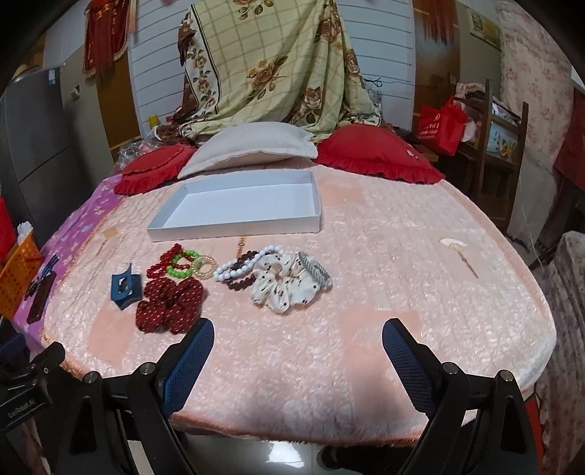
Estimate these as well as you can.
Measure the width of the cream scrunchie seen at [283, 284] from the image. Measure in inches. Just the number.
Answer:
2.9
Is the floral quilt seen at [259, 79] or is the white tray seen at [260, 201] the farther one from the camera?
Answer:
floral quilt
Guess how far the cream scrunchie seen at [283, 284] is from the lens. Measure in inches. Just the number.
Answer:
10.2
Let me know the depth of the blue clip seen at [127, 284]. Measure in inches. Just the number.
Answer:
11.1
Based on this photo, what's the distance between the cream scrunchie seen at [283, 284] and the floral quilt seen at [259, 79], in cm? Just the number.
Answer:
108.8
